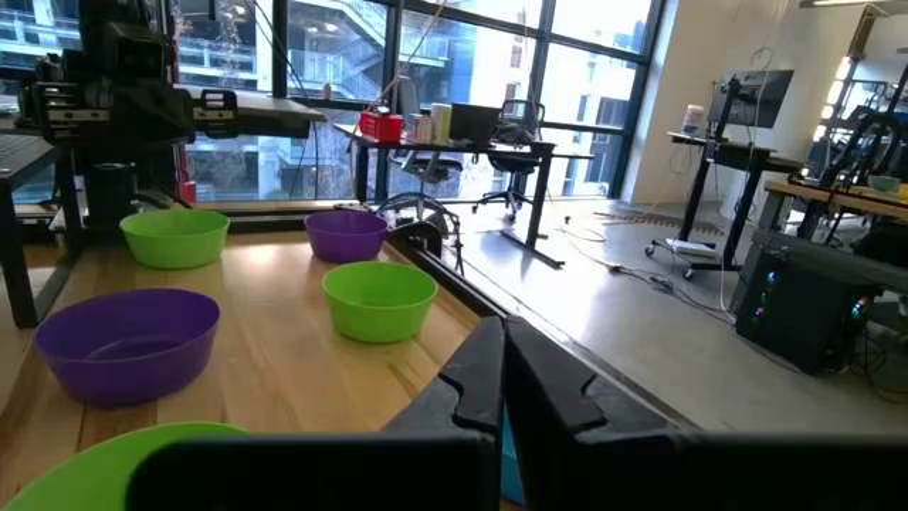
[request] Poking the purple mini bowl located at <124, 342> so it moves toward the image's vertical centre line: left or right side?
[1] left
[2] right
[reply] 1
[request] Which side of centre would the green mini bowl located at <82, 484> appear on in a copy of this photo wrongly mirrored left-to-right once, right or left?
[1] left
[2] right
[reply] 2
